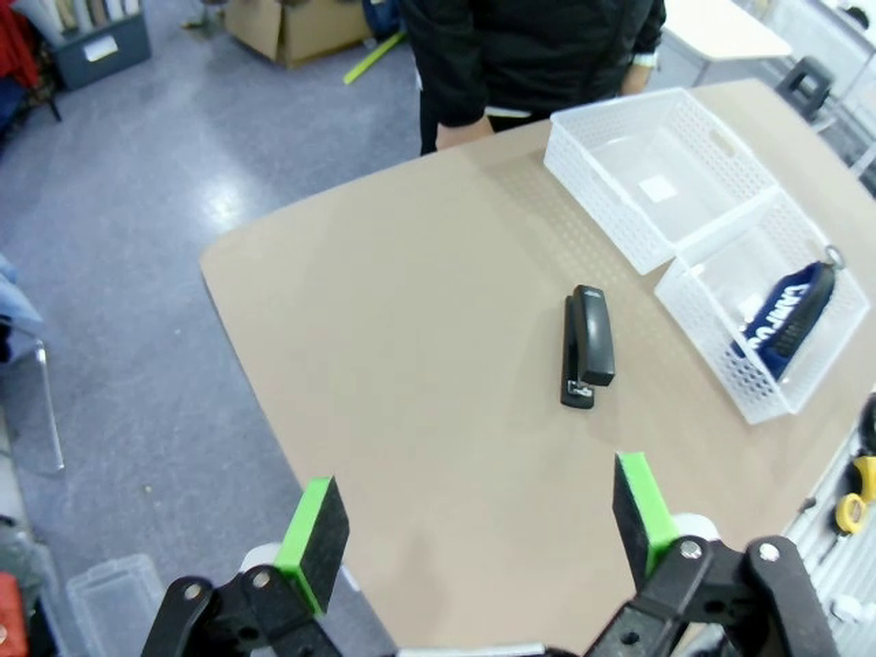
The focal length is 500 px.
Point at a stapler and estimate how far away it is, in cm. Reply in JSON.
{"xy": [589, 345], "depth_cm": 42.7}
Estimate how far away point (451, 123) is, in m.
0.705
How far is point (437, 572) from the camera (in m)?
0.377
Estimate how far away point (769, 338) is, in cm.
44.4
